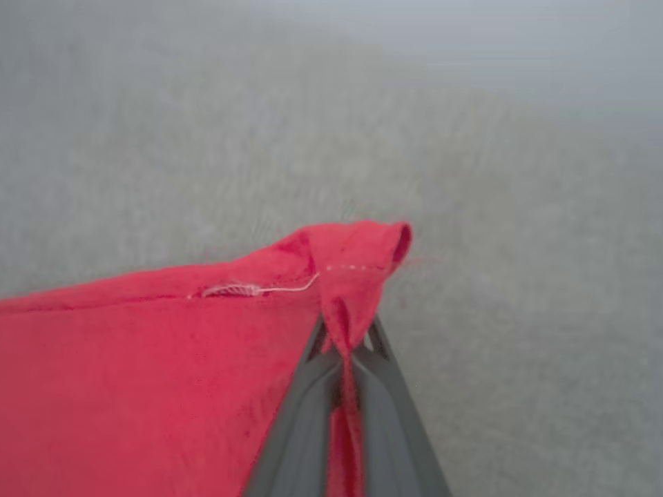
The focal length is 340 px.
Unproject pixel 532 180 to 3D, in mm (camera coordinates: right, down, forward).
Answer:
(108, -37, 180)

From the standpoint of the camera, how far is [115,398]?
15.1cm

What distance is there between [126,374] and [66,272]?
63 mm

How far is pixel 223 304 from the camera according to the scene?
0.160 metres

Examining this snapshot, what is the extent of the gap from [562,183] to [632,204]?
4.0 centimetres

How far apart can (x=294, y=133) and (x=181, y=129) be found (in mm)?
63

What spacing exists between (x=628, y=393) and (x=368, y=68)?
21.5 cm

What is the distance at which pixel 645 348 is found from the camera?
15.5 cm

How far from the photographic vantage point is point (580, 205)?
0.577 ft

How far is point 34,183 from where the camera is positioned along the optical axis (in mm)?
185

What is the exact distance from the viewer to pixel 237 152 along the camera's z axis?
0.186m

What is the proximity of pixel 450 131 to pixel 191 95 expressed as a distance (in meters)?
0.150

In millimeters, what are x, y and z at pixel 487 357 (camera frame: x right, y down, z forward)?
(71, 50, 154)

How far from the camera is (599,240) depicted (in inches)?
6.70

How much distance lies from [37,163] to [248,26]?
0.487 feet

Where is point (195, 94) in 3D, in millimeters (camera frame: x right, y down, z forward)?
(-79, -89, 197)

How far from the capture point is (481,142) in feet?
0.612

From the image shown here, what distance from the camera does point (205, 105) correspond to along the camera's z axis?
0.195m
